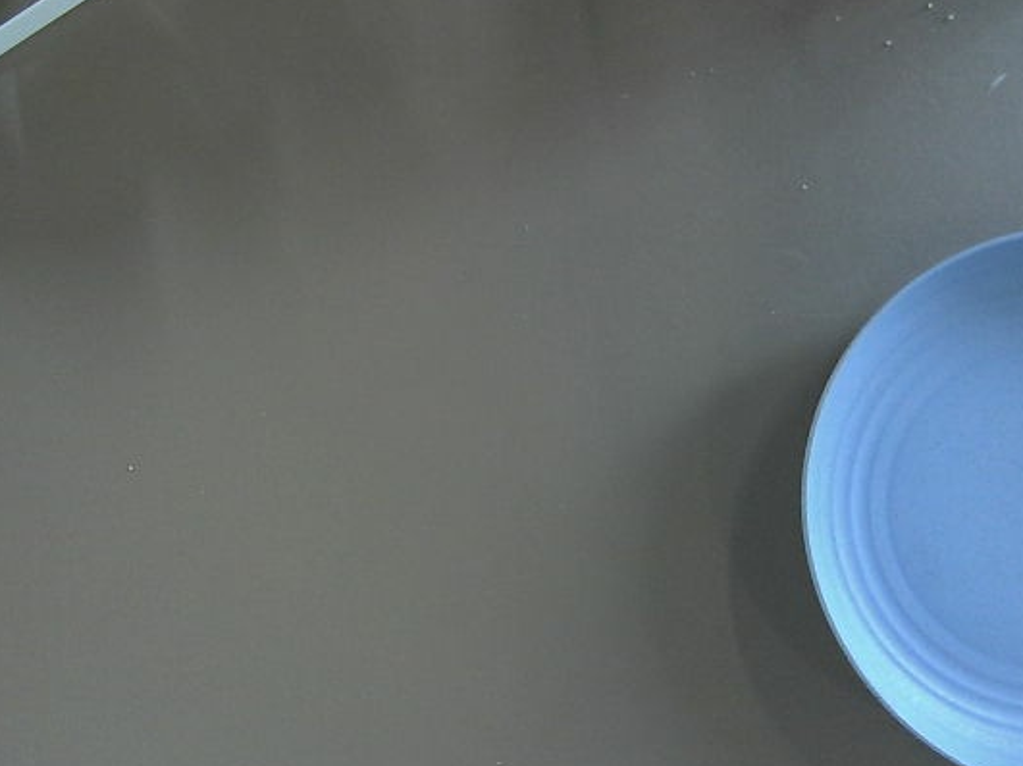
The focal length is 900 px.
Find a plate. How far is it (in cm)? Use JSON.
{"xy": [923, 437], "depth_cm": 37.3}
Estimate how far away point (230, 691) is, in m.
0.384
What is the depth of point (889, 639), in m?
0.360
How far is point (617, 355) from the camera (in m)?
0.388
